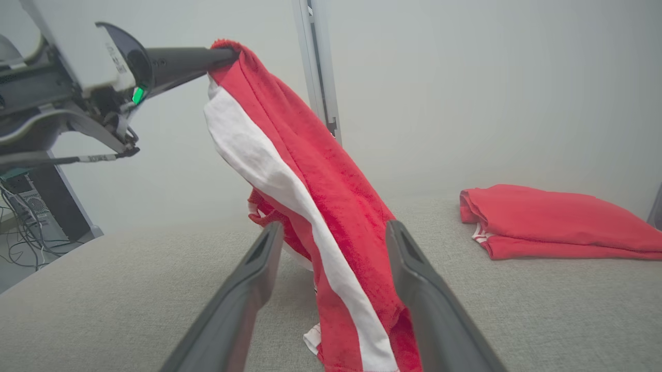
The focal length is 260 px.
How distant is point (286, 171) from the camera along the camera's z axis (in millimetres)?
169

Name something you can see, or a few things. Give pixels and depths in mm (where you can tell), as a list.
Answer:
- computer tower (31, 206)
- green light (138, 94)
- garment (310, 155): 198 mm

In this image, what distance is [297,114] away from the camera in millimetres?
211

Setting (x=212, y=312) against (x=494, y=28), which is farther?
(x=494, y=28)

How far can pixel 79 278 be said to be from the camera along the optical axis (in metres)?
0.38

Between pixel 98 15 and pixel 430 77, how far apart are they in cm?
90.2

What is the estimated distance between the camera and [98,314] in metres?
0.29

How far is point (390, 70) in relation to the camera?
649 mm

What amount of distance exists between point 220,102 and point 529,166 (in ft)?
2.69

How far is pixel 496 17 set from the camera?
1.869 feet

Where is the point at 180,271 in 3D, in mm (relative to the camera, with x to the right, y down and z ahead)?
(-209, 90, 352)

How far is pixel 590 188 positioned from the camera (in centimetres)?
69.5

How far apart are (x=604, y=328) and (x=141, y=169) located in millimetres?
1099

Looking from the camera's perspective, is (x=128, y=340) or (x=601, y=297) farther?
(x=128, y=340)

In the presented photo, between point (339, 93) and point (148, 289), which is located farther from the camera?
point (339, 93)

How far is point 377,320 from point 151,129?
0.91m

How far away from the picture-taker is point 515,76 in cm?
61.4

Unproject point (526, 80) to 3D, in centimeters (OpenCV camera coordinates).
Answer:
(48.3, -31.4, 61.4)
